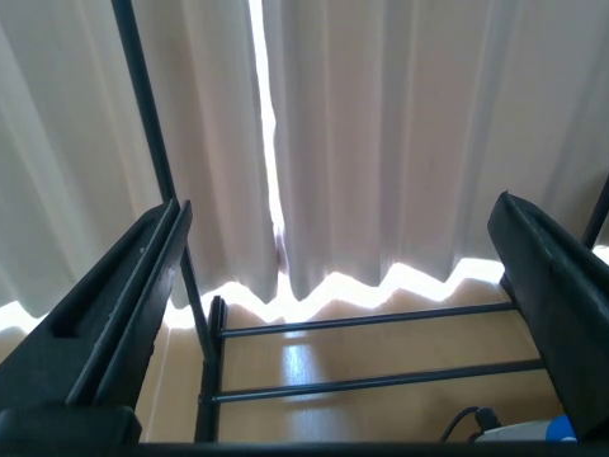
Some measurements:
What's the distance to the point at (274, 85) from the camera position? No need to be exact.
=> 72cm
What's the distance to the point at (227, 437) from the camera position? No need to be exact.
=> 80cm
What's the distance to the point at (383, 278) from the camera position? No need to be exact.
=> 105cm
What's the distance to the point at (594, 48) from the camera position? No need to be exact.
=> 74cm
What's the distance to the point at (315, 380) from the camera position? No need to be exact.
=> 89cm
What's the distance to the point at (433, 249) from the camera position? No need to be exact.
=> 100cm
